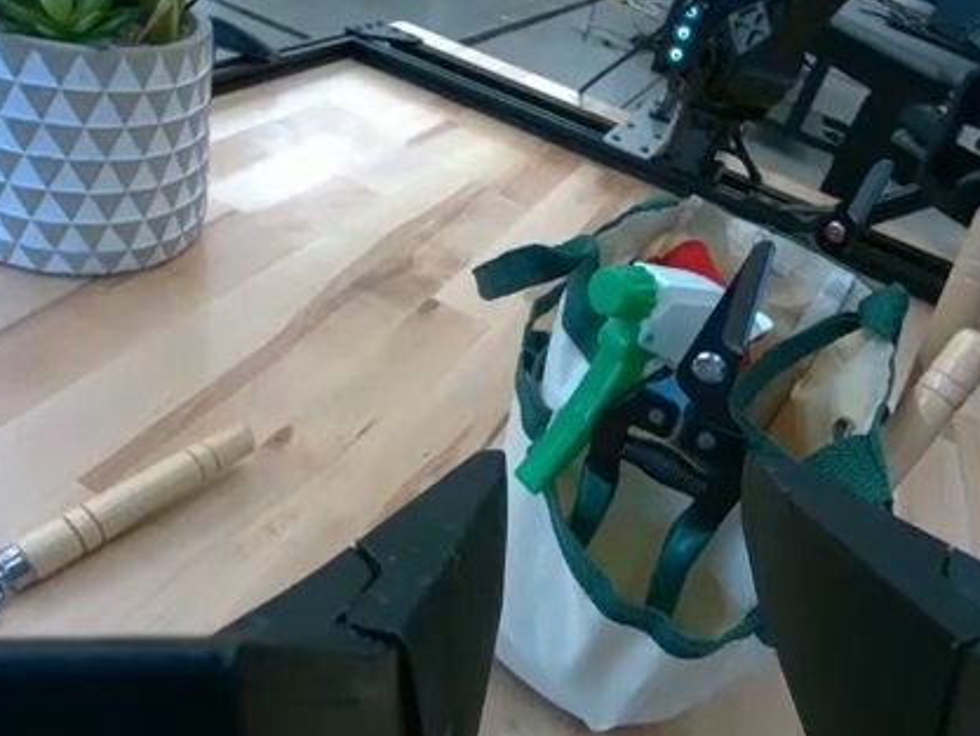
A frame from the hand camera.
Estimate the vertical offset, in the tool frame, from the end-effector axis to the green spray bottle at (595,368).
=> 2.6 centimetres down.
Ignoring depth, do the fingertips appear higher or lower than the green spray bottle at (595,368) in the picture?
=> Lower.
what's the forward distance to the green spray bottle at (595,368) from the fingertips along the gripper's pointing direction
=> About 11.3 centimetres.
